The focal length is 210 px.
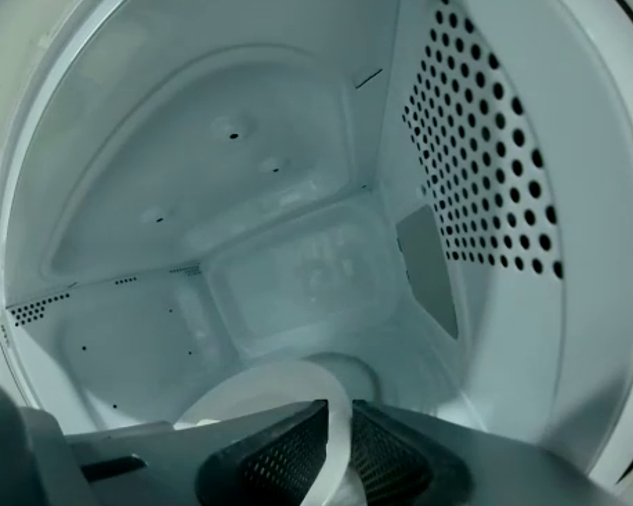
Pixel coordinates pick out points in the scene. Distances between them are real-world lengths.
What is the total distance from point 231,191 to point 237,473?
20.2 cm

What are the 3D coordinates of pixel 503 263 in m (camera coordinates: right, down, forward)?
(0.046, 0.001, 0.041)

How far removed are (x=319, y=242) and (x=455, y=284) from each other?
21.7 cm

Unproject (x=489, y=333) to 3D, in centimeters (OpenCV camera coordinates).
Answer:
(5.8, 2.5, 5.2)

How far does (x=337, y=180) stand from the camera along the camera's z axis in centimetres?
21.8

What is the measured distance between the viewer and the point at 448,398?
0.094 m

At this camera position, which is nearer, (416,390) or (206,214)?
(416,390)

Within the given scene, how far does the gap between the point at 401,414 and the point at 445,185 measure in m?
0.099

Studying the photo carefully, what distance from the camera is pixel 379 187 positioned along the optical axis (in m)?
0.213

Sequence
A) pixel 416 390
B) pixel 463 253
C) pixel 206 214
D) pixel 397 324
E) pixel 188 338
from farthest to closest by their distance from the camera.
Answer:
1. pixel 188 338
2. pixel 397 324
3. pixel 206 214
4. pixel 416 390
5. pixel 463 253

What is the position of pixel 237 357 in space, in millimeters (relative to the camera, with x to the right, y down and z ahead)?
(-132, 162, 300)

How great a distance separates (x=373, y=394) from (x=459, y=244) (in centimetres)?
13.2

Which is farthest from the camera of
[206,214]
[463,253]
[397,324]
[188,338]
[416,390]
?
[188,338]

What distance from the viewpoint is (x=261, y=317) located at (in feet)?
1.019

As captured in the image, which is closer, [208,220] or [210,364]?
[208,220]

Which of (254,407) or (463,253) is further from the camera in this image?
(254,407)

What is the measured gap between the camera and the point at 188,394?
20.7cm

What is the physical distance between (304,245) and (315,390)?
7.82 inches

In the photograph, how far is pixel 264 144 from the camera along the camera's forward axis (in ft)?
0.469

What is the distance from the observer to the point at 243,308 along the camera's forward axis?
0.315 meters

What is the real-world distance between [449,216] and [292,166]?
14.6 cm

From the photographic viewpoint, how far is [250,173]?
6.89 inches

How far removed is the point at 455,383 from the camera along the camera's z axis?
0.094 m
